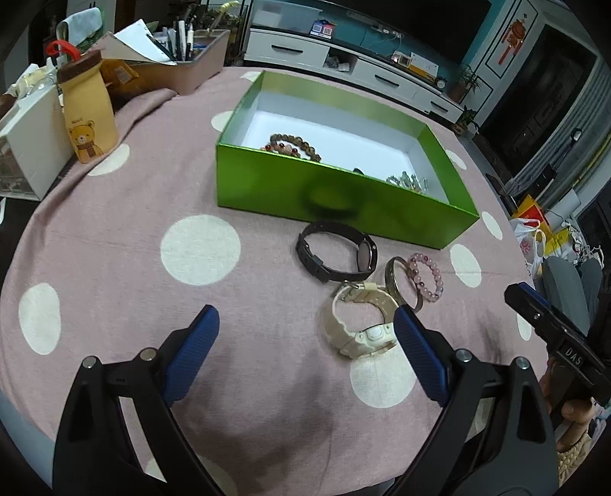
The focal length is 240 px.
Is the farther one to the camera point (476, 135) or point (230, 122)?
point (476, 135)

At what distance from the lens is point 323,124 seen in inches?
13.28

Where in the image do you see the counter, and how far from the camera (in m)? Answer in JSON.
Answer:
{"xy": [115, 214], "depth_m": 0.173}

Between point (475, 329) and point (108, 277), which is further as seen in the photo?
point (475, 329)

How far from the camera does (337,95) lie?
29.3 cm

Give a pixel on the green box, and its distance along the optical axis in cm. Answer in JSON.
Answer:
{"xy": [332, 191], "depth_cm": 19.2}

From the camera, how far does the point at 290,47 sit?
1267mm

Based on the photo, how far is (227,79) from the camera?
367mm

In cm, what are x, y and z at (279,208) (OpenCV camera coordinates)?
(-2.4, -3.1, 21.3)

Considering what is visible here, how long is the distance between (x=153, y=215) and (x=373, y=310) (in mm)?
223

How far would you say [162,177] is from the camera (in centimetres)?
21.1

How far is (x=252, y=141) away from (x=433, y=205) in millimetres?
222

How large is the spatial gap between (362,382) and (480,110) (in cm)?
305.7

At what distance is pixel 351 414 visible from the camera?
0.477 feet

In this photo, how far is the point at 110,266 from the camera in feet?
0.49

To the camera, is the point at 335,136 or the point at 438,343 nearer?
the point at 438,343

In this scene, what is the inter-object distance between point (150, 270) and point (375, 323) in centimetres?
19.8

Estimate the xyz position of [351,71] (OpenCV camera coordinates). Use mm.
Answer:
(363, -1328, 1459)

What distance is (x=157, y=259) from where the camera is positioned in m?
0.17
